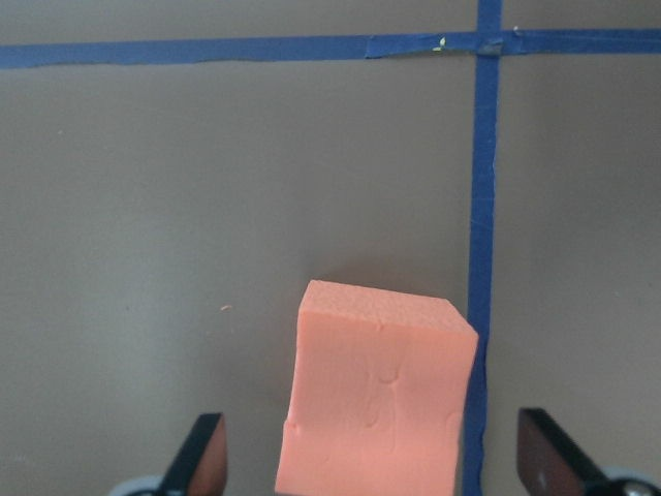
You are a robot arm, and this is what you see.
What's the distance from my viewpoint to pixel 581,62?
0.196 meters
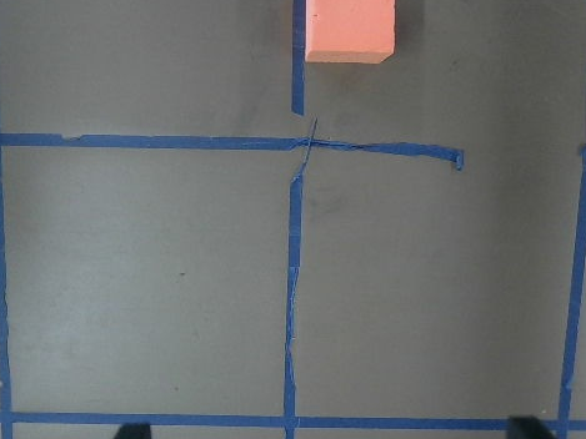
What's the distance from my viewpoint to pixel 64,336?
0.487 meters
